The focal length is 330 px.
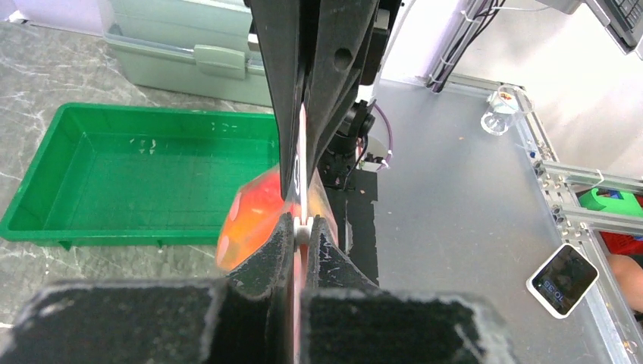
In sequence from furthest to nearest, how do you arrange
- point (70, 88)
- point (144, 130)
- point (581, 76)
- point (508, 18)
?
1. point (581, 76)
2. point (508, 18)
3. point (70, 88)
4. point (144, 130)

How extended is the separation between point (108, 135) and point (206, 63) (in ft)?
0.722

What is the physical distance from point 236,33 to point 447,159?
49.4 centimetres

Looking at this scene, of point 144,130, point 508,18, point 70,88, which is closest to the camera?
point 144,130

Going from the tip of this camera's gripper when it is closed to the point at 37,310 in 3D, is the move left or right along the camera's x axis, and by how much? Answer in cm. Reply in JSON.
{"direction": "left", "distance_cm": 2.3}

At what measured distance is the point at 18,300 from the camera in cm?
42.5

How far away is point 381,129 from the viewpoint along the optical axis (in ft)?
2.379

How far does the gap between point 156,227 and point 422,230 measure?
0.452 metres

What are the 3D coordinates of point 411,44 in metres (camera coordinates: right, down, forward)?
(0.220, -0.339, 0.789)

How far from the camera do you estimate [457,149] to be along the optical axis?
73.7 centimetres

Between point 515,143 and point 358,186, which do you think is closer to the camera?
point 358,186

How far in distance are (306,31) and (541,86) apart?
1.263m

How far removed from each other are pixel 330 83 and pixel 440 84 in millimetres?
774

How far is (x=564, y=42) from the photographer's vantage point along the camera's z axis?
0.977 metres

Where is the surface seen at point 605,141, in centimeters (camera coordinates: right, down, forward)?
(120.4, -18.1, 136.7)

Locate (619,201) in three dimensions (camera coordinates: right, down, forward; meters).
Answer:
(0.679, 0.039, 0.734)

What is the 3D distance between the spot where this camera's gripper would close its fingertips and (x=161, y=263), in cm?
41.8

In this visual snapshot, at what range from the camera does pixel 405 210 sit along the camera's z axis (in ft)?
2.013

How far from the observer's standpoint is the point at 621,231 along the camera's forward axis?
0.695m

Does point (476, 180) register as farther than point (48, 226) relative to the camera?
Yes

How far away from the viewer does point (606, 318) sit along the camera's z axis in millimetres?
567

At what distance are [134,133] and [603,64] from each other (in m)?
1.368

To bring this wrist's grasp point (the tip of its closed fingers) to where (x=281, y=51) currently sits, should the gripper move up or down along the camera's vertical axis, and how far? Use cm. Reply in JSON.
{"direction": "up", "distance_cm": 7.2}

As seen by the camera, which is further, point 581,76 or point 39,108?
point 581,76

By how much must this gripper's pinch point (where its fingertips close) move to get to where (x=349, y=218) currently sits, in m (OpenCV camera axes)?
(0.056, 0.042, 0.430)

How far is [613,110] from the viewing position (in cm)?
121.9

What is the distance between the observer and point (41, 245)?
46.7 centimetres
